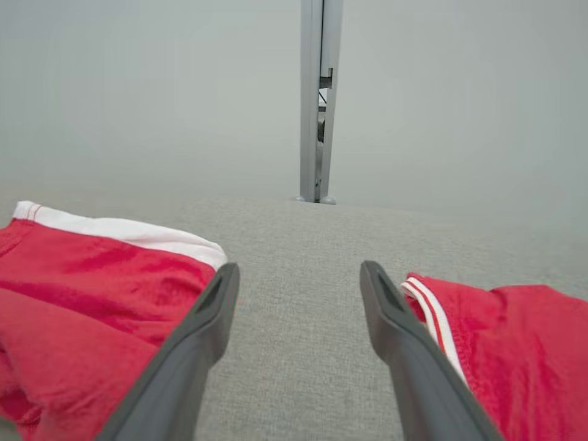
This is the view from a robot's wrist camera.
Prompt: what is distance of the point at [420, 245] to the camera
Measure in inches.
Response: Roughly 11.8 in.

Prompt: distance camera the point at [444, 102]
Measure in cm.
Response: Roughly 44.2 cm from the viewpoint.

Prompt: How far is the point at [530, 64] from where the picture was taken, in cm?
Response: 39.9 cm from the camera.

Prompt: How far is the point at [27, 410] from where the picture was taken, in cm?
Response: I'd estimate 13.8 cm.

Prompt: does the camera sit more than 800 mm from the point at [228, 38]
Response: no

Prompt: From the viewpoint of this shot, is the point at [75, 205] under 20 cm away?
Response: no

